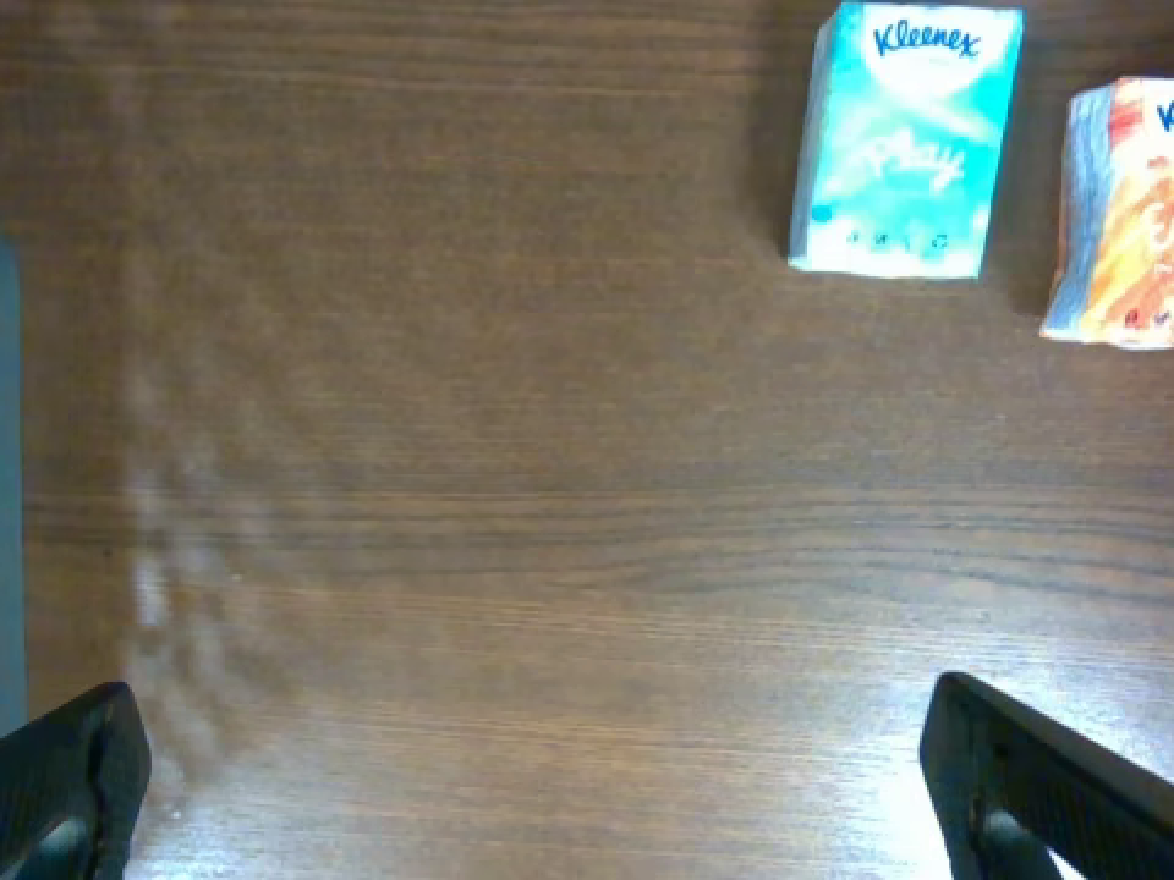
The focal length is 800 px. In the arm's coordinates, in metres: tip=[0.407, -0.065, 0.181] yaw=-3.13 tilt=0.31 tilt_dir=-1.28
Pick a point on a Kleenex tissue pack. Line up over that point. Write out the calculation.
Kleenex tissue pack: at (915, 62)
Spot straight below the gripper: (584, 452)
Offset right in the picture ≈ 0.093 m
Offset up in the picture ≈ 0.122 m
Picture right, in the arm's axes = (cos(yaw), sin(yaw)) = (cos(-3.13), sin(-3.13)) = (-1.000, -0.012)
Picture up, in the arm's axes = (-sin(yaw), cos(yaw)) = (0.012, -1.000)
Move = offset right × picture right + offset up × picture up = 0.093 × (-1.000, -0.012) + 0.122 × (0.012, -1.000) = (-0.092, -0.123) m
Goal = tip + move = (0.407, -0.065) + (-0.092, -0.123) = (0.315, -0.188) m
Distance to move = √((-0.092)² + (-0.123)²) = 0.154 m
Lined up already (within 0.02 m)? 0.154 ≥ 0.02, so no
